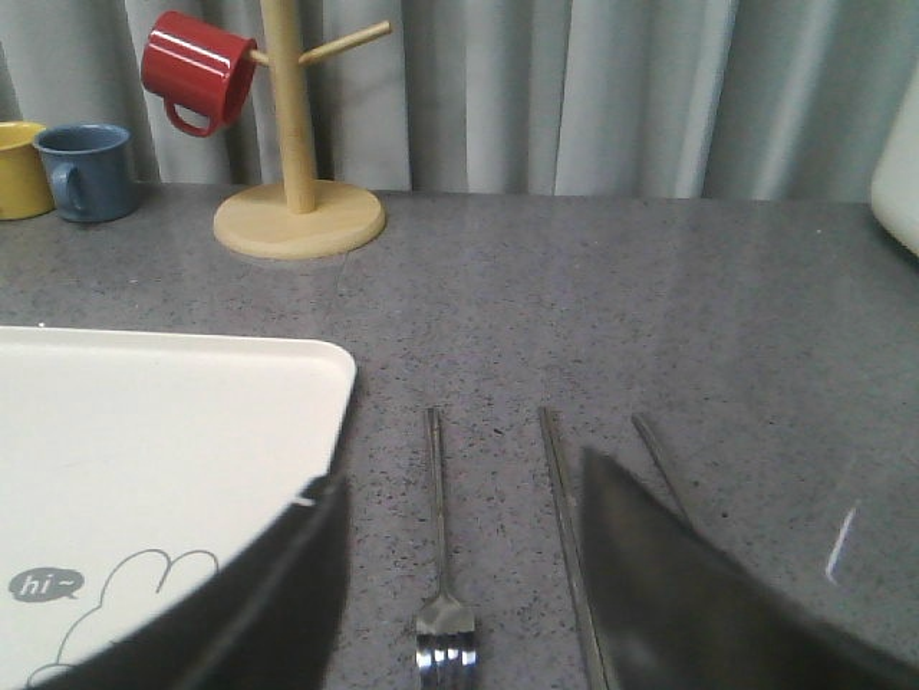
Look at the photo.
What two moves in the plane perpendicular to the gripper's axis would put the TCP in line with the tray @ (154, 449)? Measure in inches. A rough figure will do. Aligning the claw with the tray @ (154, 449) in the end effector's frame takes 7 inches left and 5 inches down.
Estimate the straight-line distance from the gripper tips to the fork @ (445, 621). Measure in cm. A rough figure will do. The fork @ (445, 621) is located 20 centimetres from the end effector's fingertips.
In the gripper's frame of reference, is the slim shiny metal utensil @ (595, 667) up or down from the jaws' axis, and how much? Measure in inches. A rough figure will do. The TCP, moving up or down in the gripper frame to center on the slim shiny metal utensil @ (595, 667), needs to go 6 inches down.
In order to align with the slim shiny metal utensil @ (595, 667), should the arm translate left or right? To bring the tool in line with the slim shiny metal utensil @ (595, 667), nudge it right.
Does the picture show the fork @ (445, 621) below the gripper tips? Yes.
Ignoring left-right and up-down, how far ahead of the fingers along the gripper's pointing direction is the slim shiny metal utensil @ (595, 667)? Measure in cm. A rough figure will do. Measured along the approach axis, the fingertips are short of the slim shiny metal utensil @ (595, 667) by 12 centimetres.
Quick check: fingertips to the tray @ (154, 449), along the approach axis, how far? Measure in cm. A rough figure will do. To be level with the tray @ (154, 449), the gripper must still advance 24 centimetres.
